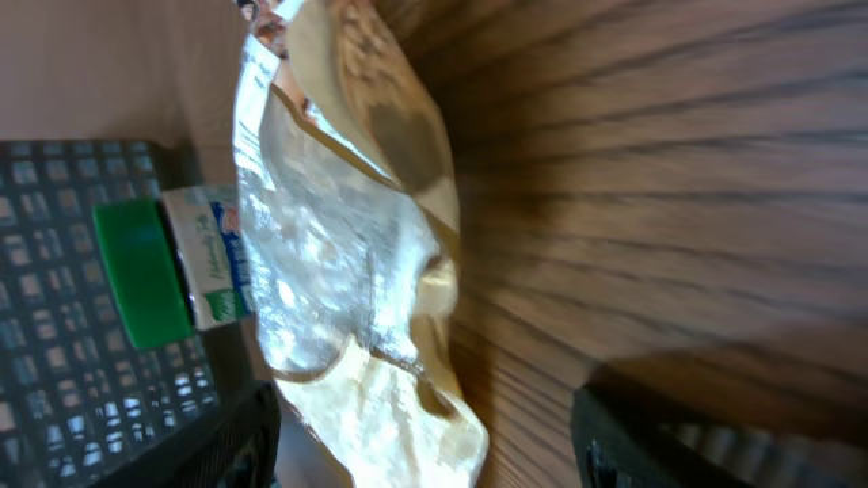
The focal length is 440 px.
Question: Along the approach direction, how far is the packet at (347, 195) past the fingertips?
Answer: About 3.5 cm along the axis.

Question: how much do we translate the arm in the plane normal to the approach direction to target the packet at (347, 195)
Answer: That's 2.1 cm left and 3.5 cm up.

